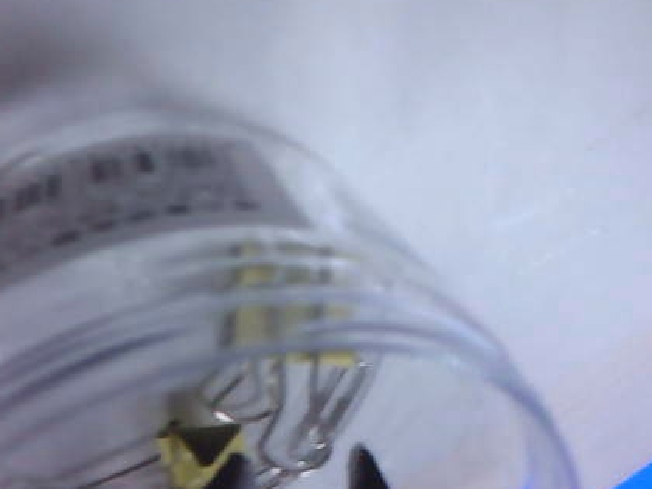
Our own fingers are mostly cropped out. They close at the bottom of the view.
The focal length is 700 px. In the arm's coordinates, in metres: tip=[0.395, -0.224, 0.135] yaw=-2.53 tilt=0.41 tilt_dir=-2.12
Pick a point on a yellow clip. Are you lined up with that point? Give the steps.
Yellow clip: pixel (196, 455)
Where the gripper would land: (244, 325)
Gap right in the picture ≈ -0.010 m
Gap up in the picture ≈ -0.025 m
Picture right, in the arm's axes = (cos(yaw), sin(yaw)) = (cos(-2.53), sin(-2.53)) = (-0.819, -0.574)
Picture up, in the arm's axes = (-sin(yaw), cos(yaw)) = (0.574, -0.819)
Move = gap right × picture right + gap up × picture up = -0.010 × (-0.819, -0.574) + (-0.025) × (0.574, -0.819) = (-0.006, 0.026) m
Goal = tip + move = (0.395, -0.224) + (-0.006, 0.026) = (0.389, -0.198) m
Distance to move = √((-0.006)² + 0.026²) = 0.027 m
Lined up (within 0.02 m)? 0.027 ≥ 0.02, so no
